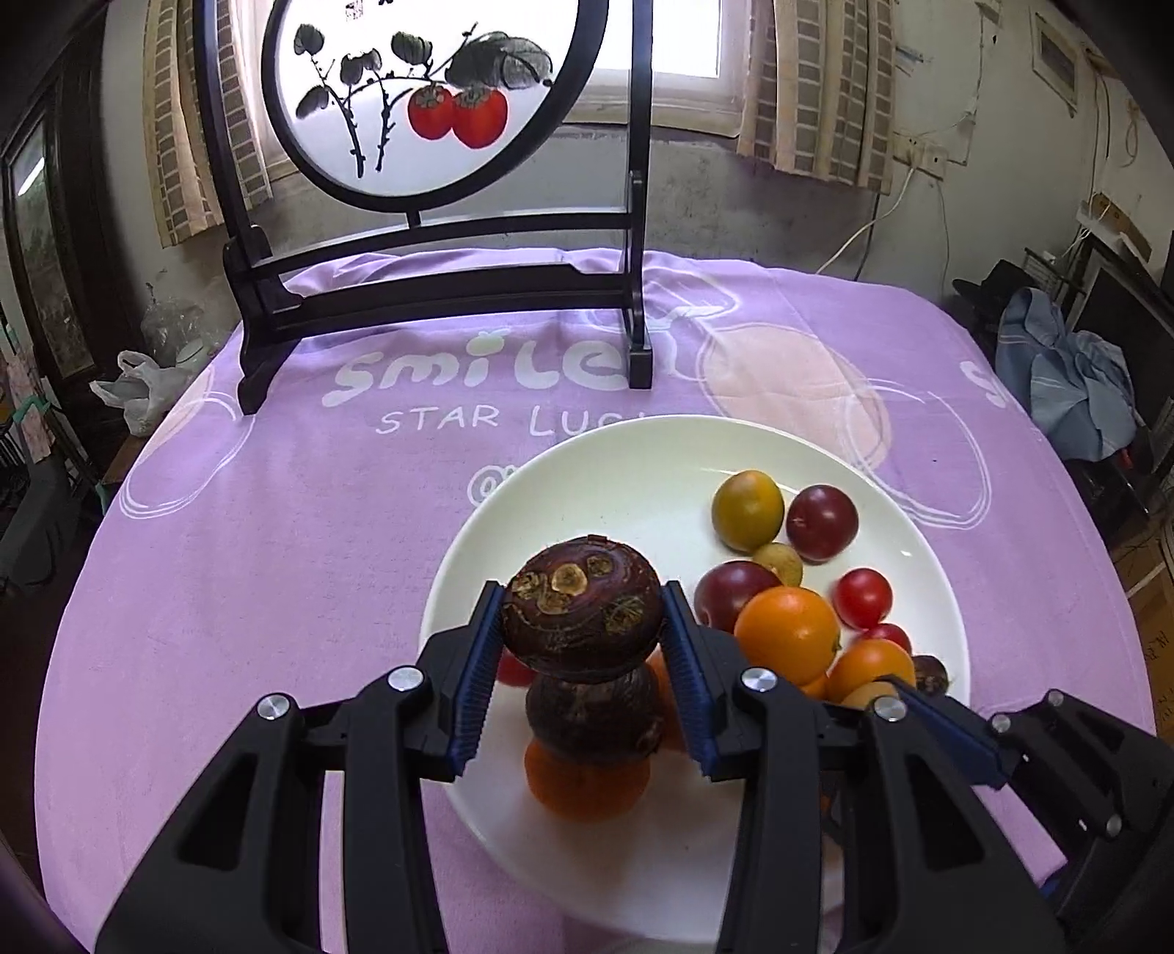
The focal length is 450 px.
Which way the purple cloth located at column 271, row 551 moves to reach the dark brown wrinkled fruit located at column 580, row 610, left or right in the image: right.
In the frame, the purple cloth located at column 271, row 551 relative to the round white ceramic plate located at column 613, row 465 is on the left.
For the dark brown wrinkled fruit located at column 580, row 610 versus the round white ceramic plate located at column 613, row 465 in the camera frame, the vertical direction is down.
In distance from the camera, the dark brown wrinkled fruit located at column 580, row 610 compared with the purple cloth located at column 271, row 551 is closer.
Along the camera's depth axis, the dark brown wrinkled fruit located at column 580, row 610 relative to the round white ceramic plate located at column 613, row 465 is closer.
